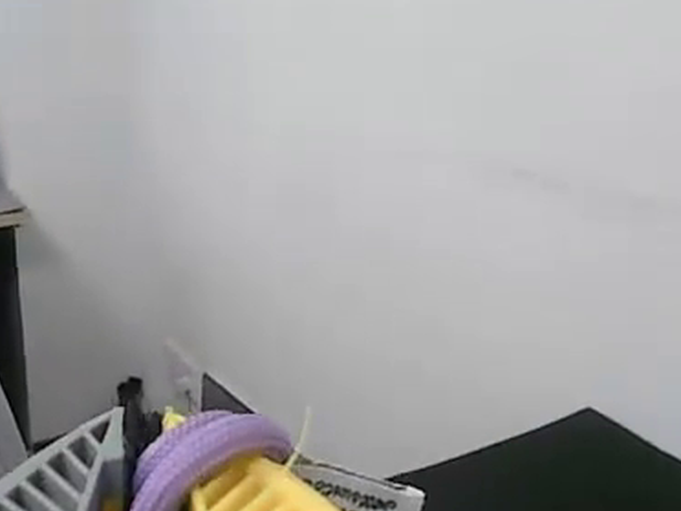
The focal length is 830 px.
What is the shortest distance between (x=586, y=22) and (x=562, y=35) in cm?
3.1

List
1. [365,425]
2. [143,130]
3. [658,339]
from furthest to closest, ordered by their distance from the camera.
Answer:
[143,130] > [365,425] > [658,339]

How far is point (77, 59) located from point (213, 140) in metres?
0.535

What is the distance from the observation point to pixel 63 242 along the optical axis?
198.4 centimetres

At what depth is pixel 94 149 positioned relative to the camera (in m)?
1.937

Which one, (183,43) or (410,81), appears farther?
(183,43)

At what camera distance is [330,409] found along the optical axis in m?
1.383

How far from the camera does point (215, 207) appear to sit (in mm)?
1603

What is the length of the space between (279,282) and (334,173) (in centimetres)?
27.0

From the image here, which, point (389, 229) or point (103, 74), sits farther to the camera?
point (103, 74)

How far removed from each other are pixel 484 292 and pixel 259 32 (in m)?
0.613

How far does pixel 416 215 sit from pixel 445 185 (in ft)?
0.225

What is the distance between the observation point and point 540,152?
0.958 metres

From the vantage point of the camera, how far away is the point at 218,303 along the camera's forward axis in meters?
1.653

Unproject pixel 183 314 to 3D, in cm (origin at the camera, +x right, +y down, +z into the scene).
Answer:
(-34.4, 12.9, 179.6)

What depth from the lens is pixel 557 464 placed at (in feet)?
2.866

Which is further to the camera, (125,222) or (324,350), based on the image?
(125,222)

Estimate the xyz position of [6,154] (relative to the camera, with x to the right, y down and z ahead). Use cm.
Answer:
(-80.8, -24.7, 193.2)

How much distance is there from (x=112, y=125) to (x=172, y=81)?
1.070ft

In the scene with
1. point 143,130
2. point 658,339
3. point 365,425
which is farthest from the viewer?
point 143,130

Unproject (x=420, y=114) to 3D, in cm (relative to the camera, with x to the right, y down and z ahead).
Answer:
(10.1, -18.2, 110.5)

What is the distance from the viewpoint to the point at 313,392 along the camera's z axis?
141.2 centimetres

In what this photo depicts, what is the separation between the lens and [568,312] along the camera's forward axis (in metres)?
0.956
